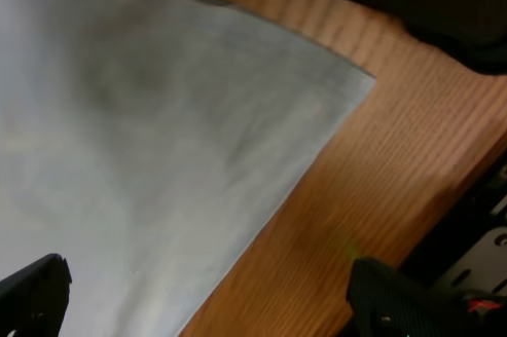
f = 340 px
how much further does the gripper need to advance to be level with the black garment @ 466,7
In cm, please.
Roughly 6.4 cm.
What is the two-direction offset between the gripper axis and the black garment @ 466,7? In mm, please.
It's 96 mm to the right and 69 mm up.
